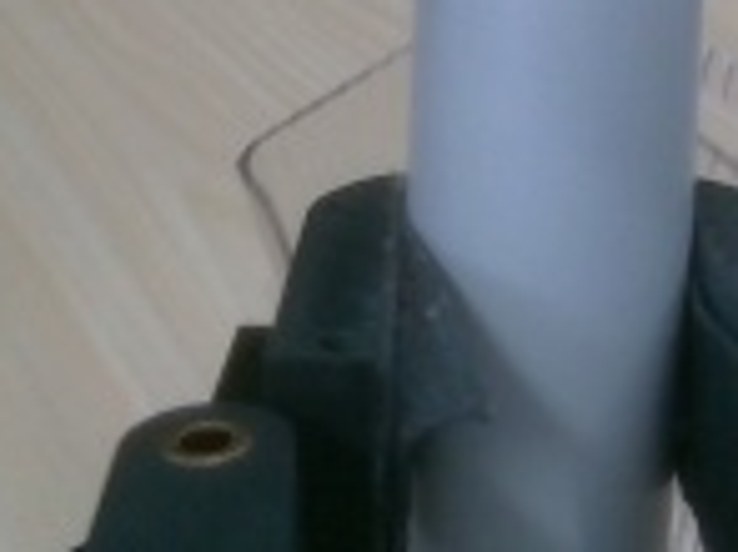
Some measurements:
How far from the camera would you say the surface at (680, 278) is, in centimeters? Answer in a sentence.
The camera is separated from the surface at (680, 278) by 9 centimeters.
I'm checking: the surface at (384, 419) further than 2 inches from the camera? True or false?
True
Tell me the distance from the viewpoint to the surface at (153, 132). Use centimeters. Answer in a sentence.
The distance between the lens and the surface at (153, 132) is 39 centimeters.
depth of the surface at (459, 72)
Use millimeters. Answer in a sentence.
From where the picture was taken, the surface at (459, 72) is about 85 millimeters away.
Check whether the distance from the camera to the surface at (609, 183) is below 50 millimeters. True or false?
False
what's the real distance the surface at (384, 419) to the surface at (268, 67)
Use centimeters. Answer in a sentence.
The actual distance between the surface at (384, 419) and the surface at (268, 67) is close to 35 centimeters.
